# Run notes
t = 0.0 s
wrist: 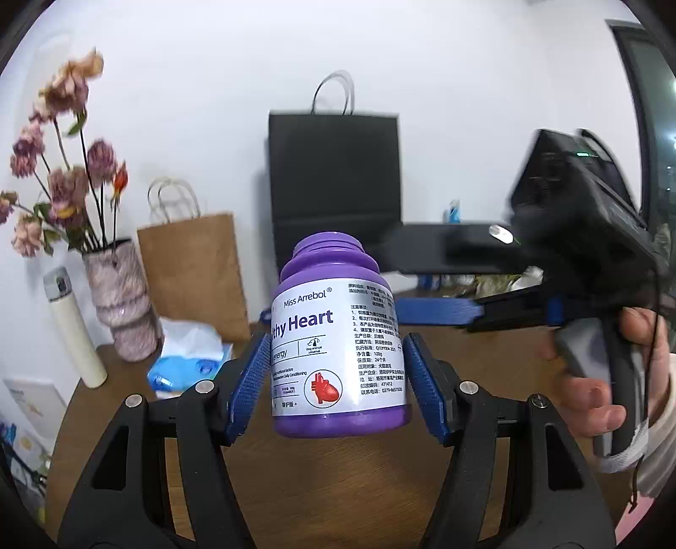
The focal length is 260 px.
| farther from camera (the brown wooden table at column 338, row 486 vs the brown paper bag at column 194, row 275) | The brown paper bag. |
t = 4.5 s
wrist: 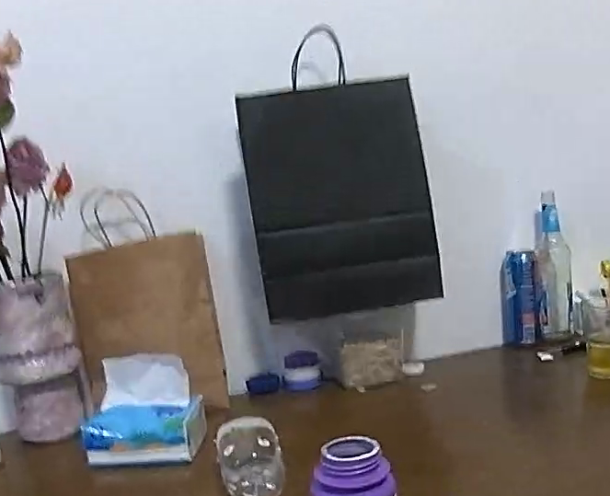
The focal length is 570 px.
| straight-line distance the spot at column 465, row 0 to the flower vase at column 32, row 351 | 91 cm. |
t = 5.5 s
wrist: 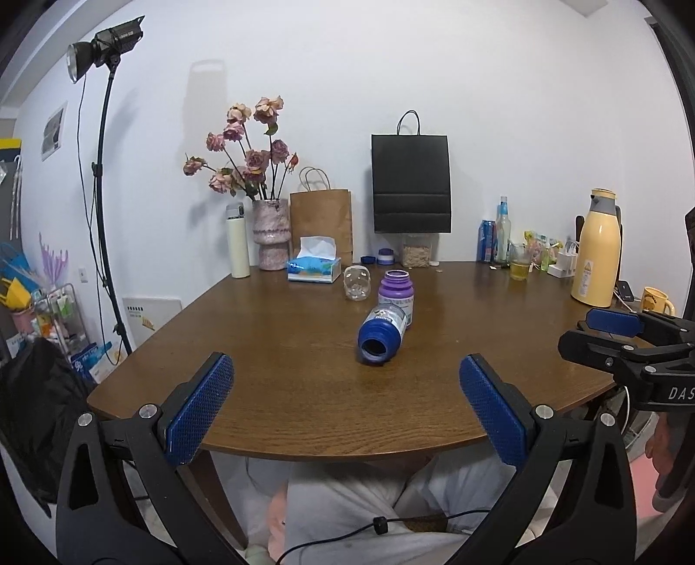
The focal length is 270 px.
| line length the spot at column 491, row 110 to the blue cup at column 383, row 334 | 102 cm. |
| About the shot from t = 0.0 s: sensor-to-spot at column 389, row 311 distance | 11 cm. |
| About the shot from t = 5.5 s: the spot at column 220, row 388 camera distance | 9 cm. |
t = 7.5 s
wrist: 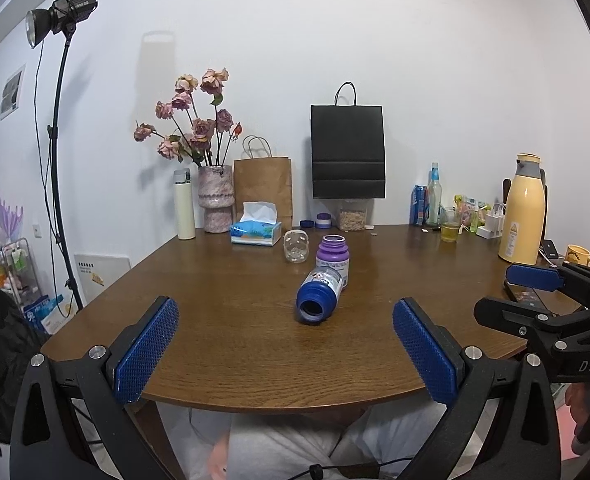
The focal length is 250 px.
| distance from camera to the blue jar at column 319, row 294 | 36 cm. |
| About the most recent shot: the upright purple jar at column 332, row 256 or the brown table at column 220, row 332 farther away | The upright purple jar. |
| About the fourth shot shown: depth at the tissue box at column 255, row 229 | 73 cm. |
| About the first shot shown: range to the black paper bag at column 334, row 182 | 45 cm. |
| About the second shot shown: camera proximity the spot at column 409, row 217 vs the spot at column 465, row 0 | The spot at column 409, row 217. |
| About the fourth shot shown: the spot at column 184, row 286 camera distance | 48 cm. |
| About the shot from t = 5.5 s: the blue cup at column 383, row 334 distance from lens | 35 cm. |
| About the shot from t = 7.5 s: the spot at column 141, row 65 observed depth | 76 cm. |
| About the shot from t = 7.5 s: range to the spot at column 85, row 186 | 90 cm. |
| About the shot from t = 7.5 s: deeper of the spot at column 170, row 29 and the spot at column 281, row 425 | The spot at column 170, row 29. |
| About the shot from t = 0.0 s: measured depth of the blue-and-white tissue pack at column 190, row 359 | 35 cm. |
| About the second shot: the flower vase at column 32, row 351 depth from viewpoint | 70 cm. |
